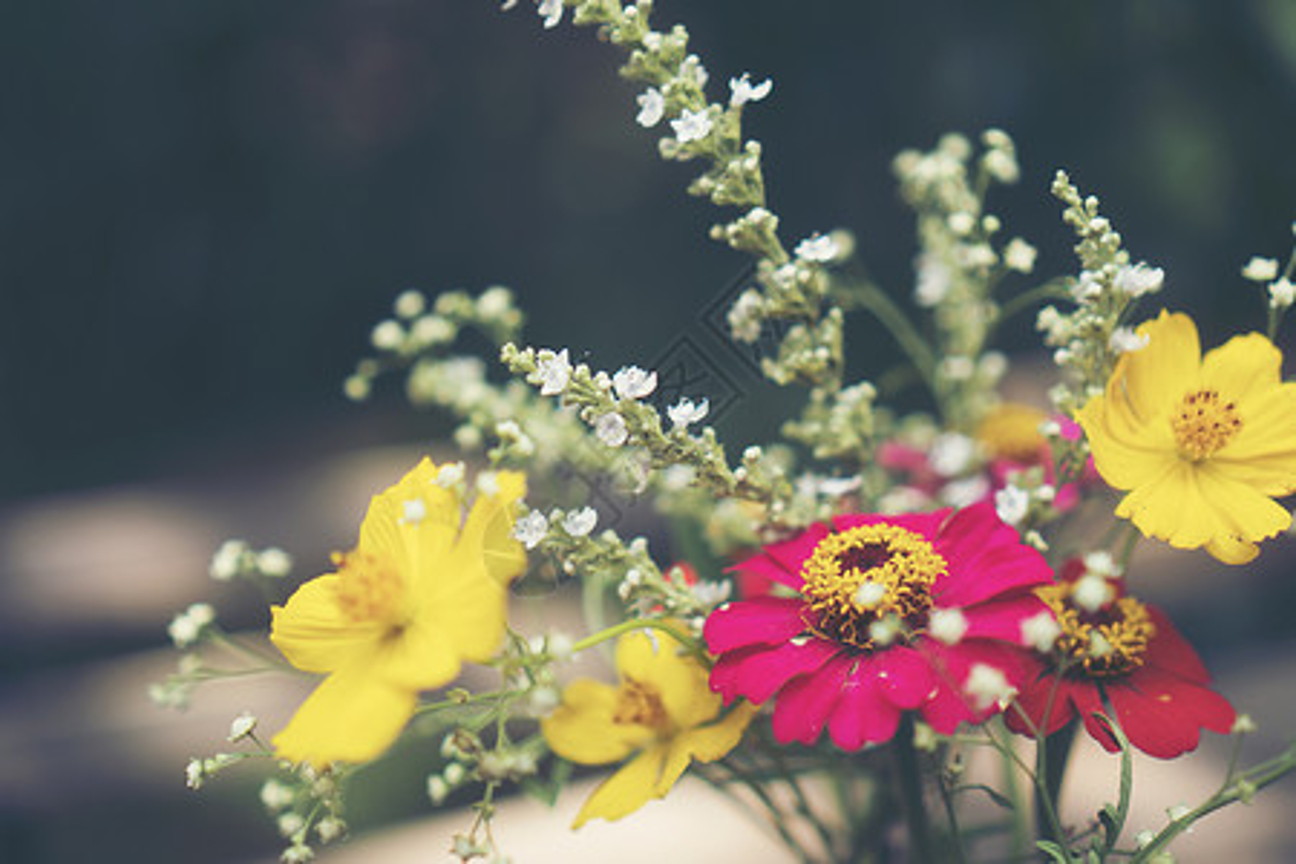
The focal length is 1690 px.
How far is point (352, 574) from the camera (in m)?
0.289
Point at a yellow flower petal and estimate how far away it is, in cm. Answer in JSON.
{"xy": [347, 721], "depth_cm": 27.5}
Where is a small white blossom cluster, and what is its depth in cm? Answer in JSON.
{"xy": [963, 263], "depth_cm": 39.7}
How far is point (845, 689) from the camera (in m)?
0.289
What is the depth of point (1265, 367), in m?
0.306
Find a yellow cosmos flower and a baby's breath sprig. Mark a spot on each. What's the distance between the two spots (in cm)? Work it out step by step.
Yellow cosmos flower: pixel (398, 612), depth: about 28.8 cm
Baby's breath sprig: pixel (649, 427), depth: about 29.4 cm
Difference in the image plane: about 5.3 cm
Depth difference = 29.4 - 28.8 = 0.6 cm
Total distance = sqrt(difference in the image plane^2 + depth difference^2) = sqrt(5.3^2 + 0.6^2) = 5.3 cm
